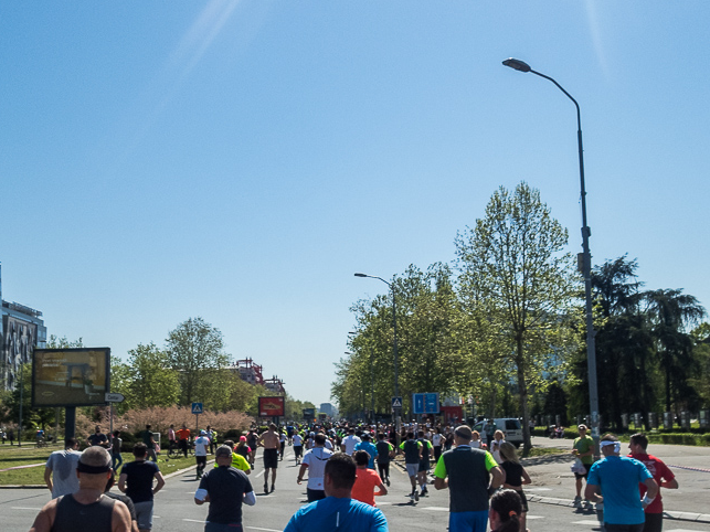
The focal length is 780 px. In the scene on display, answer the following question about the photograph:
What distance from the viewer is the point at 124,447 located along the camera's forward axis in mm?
43885

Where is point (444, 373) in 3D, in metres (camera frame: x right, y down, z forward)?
(6.88, 8.32, 59.95)

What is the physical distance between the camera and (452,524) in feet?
26.6

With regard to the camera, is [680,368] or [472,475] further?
[680,368]

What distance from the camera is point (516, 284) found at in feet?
129

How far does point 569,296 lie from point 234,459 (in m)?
31.4

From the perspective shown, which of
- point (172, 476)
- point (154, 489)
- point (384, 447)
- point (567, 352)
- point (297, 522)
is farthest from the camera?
point (567, 352)

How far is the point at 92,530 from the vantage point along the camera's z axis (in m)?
4.54

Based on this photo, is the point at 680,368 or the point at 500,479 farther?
the point at 680,368

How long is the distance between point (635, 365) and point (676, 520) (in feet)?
183

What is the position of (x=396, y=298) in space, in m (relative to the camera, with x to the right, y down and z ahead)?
(3.47, 2.76, 64.99)

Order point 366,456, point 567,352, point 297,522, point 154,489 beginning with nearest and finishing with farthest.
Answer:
point 297,522 → point 154,489 → point 366,456 → point 567,352

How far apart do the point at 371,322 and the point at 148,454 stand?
199ft

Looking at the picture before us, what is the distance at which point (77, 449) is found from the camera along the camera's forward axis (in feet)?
38.8

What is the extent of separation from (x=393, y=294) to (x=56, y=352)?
22728mm

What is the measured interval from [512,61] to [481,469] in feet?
51.0

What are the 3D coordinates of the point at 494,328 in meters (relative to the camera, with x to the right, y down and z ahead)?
(7.10, 3.22, 39.99)

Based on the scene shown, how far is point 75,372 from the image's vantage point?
3909 centimetres

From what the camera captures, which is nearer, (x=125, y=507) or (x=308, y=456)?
(x=125, y=507)

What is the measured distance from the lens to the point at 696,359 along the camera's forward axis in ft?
237

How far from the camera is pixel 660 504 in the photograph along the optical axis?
8685 mm

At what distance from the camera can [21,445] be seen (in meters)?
64.9

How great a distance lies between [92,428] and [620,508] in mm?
47491
